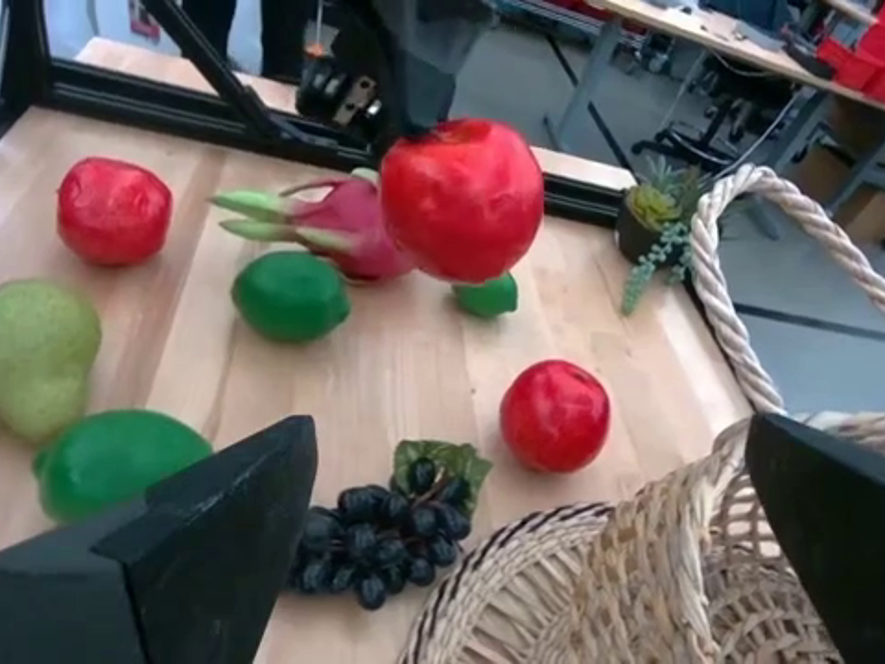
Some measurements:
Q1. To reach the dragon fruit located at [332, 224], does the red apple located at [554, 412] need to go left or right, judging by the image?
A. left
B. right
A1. A.

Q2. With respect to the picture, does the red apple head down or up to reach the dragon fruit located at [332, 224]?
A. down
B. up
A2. B.

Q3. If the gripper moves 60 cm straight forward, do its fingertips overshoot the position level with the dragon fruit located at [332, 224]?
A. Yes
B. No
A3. A.

